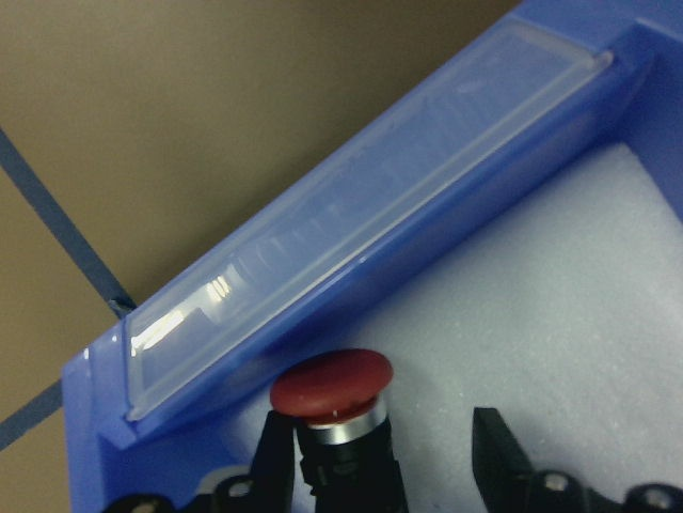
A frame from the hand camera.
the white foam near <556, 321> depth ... 179mm.
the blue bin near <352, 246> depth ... 136mm.
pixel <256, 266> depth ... 145mm.
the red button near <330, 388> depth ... 144mm.
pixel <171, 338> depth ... 148mm.
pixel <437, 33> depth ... 183mm.
